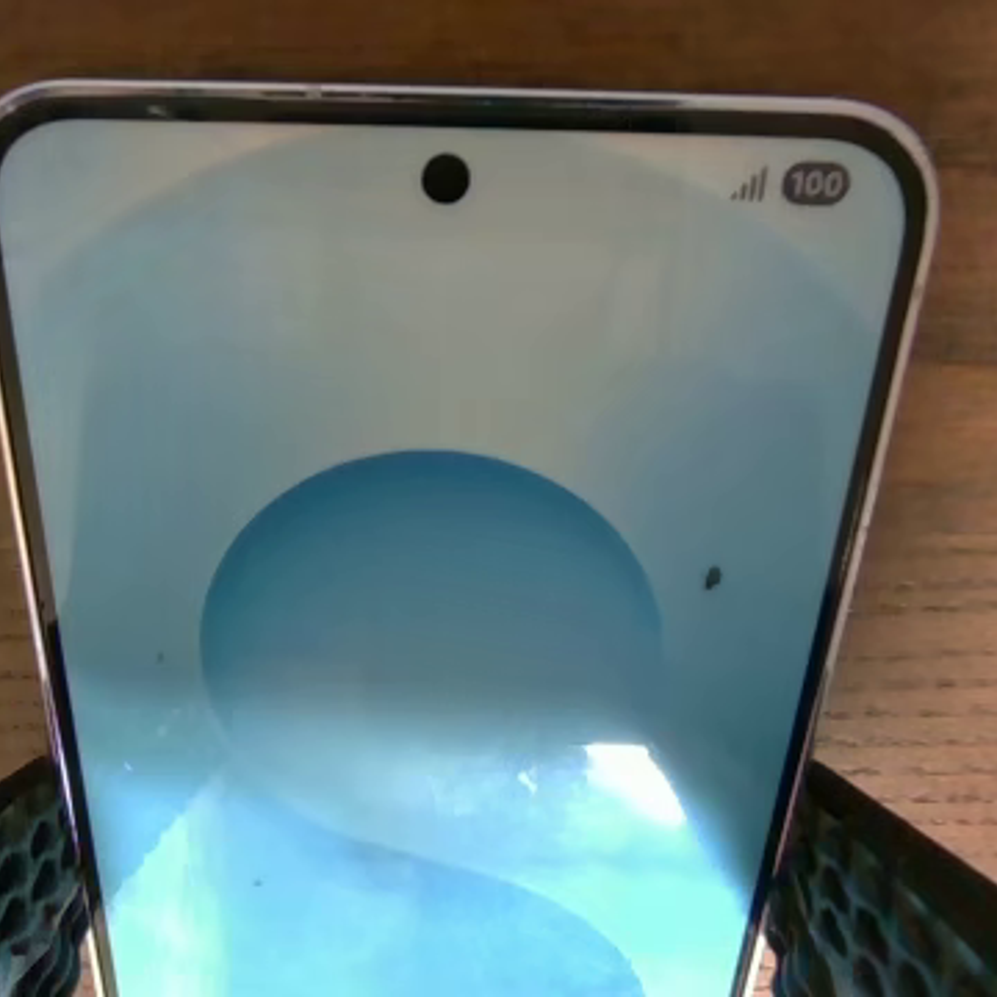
How far should you strafe to line up with the phone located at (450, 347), in millimetres? Format: JSON Use signs: + is left.
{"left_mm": -3}
What up/down adjustment of the end effector, in its own frame, centers it on the phone, in millimetres? Format: JSON Use signs: + is up.
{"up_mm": 52}
